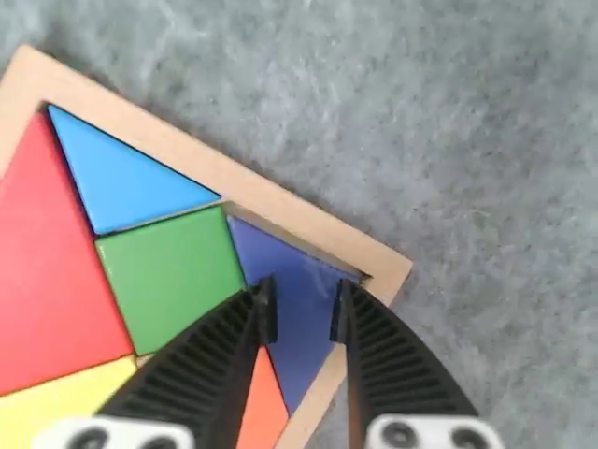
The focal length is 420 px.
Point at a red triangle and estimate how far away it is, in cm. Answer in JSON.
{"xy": [61, 322], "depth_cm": 11.8}
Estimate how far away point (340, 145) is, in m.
0.13
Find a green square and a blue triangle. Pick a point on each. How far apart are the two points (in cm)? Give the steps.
Green square: at (173, 268), depth ≈ 12.1 cm
Blue triangle: at (127, 191), depth ≈ 11.5 cm
Gap across the image ≈ 2.4 cm
Depth gap = 12.1 - 11.5 = 0.6 cm
Total distance = √(gap across the image² + depth gap²) = √(2.4² + 0.6²) = 2.5 cm
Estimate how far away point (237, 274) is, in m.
0.12
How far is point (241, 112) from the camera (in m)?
0.12
